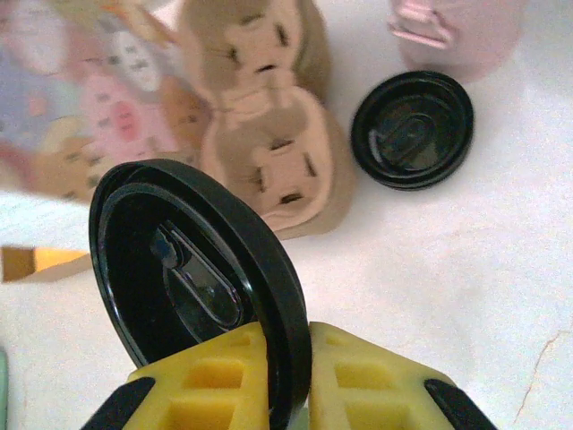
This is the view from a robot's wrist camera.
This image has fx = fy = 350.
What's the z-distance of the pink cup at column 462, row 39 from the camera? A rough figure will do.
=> 23 cm
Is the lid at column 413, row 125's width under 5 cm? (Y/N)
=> N
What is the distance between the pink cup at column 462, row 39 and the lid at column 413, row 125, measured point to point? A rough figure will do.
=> 7 cm
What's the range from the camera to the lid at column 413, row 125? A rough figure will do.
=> 28 cm
